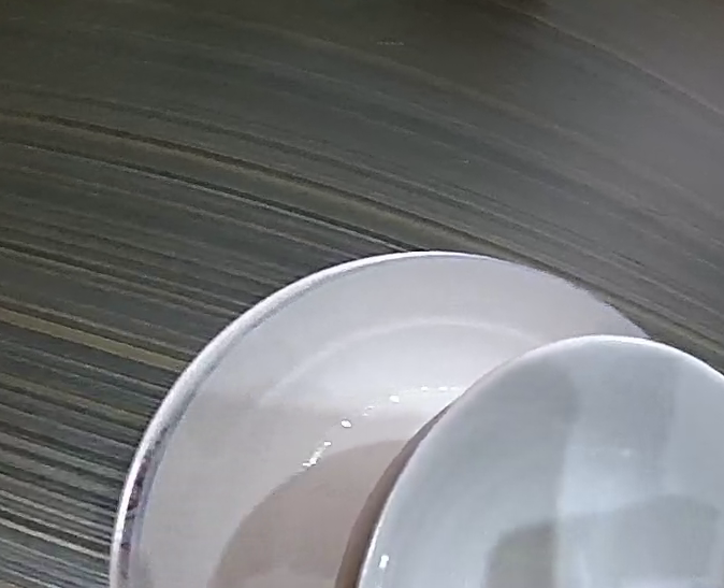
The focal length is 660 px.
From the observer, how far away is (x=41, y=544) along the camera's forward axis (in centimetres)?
16.2

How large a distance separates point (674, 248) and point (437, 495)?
196mm

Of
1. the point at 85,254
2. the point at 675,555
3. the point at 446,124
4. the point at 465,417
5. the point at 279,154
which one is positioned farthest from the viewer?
the point at 446,124

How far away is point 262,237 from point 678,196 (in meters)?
0.190

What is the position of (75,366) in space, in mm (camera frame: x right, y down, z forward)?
(-87, 19, 187)

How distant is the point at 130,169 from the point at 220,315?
0.220 feet

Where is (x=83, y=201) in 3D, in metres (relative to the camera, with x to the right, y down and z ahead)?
(-0.095, -0.035, 0.213)

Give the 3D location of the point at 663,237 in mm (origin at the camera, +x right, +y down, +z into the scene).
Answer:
(129, -30, 266)

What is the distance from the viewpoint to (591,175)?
10.64 inches

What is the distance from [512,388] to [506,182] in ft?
0.507

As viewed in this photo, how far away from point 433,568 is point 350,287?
0.261ft

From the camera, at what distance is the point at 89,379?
0.187 m

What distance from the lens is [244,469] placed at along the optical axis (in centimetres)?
15.6

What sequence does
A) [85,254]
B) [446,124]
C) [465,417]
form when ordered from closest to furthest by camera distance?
1. [465,417]
2. [85,254]
3. [446,124]

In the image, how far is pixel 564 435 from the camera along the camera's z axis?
0.435 feet

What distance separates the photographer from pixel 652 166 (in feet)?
0.935

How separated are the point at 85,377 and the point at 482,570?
128mm

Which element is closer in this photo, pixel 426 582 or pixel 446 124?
pixel 426 582

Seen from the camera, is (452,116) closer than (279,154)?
No

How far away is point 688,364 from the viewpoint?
0.122m

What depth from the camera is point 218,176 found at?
228 mm

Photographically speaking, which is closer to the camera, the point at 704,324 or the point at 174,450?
the point at 174,450

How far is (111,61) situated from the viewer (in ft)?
0.803
